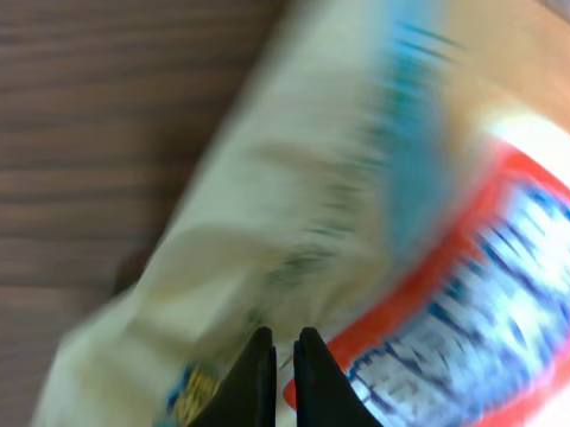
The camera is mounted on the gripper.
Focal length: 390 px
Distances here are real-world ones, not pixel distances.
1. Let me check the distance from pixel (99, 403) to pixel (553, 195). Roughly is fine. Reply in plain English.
Measured in 3D, the distance from pixel (99, 403) to pixel (553, 195) is 17 centimetres.
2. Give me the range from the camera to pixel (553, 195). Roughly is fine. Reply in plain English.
Pixel (553, 195) lies at roughly 13 centimetres from the camera.
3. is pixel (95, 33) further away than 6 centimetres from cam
yes
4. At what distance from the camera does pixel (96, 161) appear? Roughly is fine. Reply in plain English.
From the viewpoint of this photo, pixel (96, 161) is 12 centimetres away.
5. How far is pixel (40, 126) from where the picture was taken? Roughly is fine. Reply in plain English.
Pixel (40, 126) appears at a camera distance of 12 centimetres.
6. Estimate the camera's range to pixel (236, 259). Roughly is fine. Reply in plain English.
Pixel (236, 259) lies at roughly 13 centimetres from the camera.
